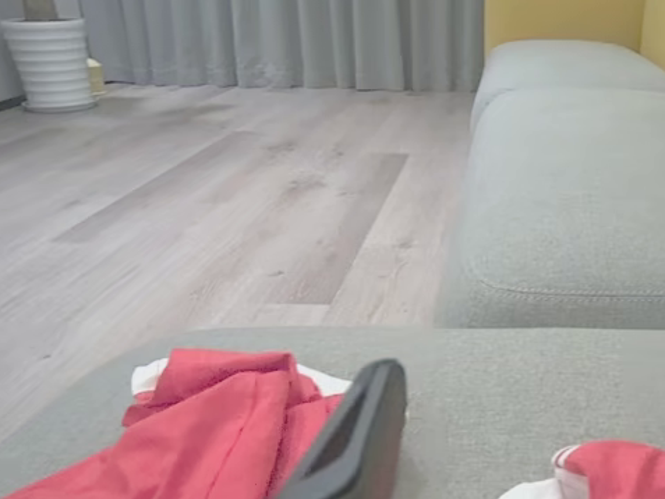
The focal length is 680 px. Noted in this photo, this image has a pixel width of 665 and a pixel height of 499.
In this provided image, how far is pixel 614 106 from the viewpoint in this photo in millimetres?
1259

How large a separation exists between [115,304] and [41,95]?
7.456 feet

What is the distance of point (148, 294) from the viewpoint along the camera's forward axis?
4.992ft

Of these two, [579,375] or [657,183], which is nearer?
[579,375]

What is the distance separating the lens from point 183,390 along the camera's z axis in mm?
344

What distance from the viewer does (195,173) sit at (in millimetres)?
2380

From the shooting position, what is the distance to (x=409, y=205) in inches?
77.26

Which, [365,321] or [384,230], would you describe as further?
[384,230]

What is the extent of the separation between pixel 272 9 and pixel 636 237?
3515 millimetres

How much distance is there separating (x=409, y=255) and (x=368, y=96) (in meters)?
2.201

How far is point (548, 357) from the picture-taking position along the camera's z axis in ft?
1.366

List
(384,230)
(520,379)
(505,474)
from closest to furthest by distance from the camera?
(505,474) → (520,379) → (384,230)

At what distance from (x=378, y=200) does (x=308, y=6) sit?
7.017ft

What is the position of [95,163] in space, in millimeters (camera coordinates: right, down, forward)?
(-744, -271, 2561)

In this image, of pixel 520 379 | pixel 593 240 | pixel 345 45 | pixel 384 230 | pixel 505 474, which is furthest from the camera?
pixel 345 45

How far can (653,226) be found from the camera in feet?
2.147

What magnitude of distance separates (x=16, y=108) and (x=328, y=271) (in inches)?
98.45

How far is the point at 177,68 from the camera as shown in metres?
4.133

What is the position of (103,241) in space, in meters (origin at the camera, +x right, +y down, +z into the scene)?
(-0.519, -0.011, 1.824)

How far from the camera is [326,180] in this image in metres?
2.229

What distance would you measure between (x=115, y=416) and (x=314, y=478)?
14.72 inches

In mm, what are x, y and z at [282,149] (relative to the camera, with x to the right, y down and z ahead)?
(-162, -352, 2638)

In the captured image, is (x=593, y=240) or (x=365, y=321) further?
(x=365, y=321)
